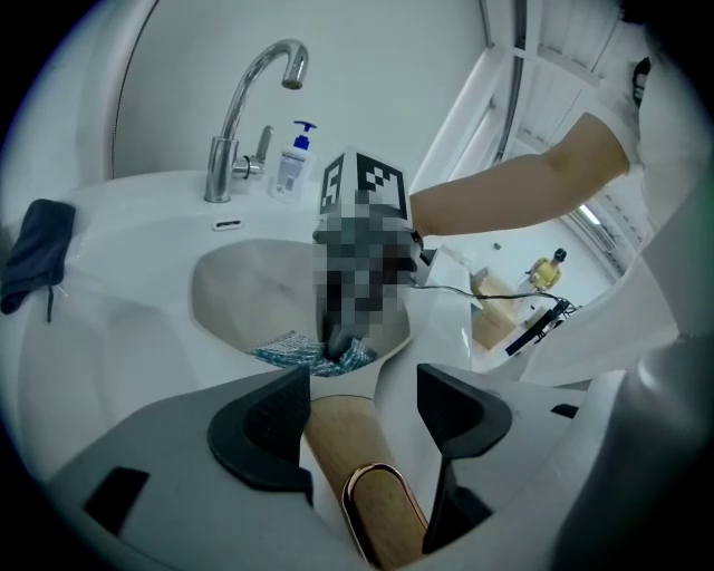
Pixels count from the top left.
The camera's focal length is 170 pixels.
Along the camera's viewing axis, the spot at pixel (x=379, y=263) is 0.146 metres out.
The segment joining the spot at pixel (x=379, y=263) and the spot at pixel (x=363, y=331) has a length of 0.066 metres.
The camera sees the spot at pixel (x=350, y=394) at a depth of 0.109 metres.
